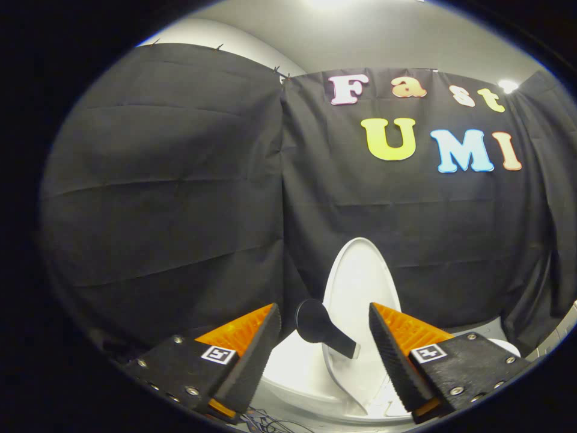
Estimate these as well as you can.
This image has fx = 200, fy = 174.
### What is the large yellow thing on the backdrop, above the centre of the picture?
A letter U.

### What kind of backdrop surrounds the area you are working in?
Black fabric curtains.

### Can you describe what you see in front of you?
My two gripper fingers, with orange inner parts and black-and-white square markers, reach in from the bottom of the view. Between them are a dark, rounded object with a pale handle-like end and a white oval object standing upright. Behind them hang dark curtains with colourful letters spelling "Fast UMI", and bright lights shine above.

### 20 in — is the spot at pixel column 220, row 222 closer than that to the camera?
No

